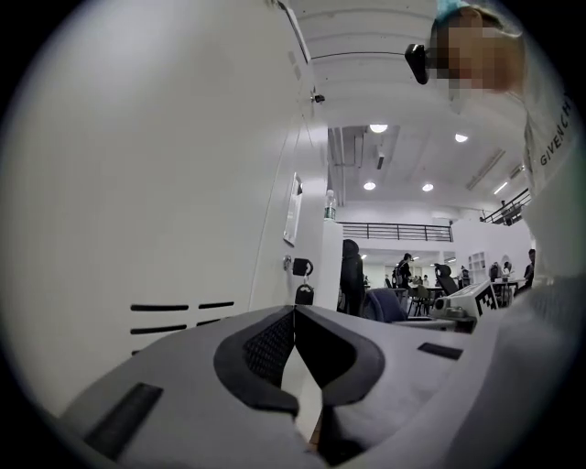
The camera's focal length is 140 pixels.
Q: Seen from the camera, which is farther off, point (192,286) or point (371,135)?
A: point (371,135)
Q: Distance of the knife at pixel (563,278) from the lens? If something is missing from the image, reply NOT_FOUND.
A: NOT_FOUND
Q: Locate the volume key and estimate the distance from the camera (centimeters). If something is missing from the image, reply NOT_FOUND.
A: NOT_FOUND
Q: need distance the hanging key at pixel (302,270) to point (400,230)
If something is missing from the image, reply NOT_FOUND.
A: 668 centimetres
